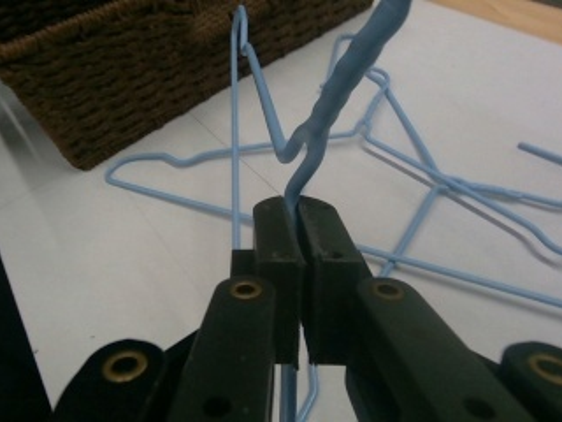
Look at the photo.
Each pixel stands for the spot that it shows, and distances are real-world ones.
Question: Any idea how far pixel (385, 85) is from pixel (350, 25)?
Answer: ~4.6 in.

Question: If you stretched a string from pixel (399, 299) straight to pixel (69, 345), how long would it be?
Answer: ~9.5 in.

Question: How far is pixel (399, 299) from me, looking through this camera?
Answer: ~2.8 in.

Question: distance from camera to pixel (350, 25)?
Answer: ~16.6 in.

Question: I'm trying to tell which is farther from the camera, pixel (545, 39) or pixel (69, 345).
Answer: Pixel (545, 39).

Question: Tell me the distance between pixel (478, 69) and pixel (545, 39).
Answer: ~3.0 in.

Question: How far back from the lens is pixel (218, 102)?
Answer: ~14.5 in.

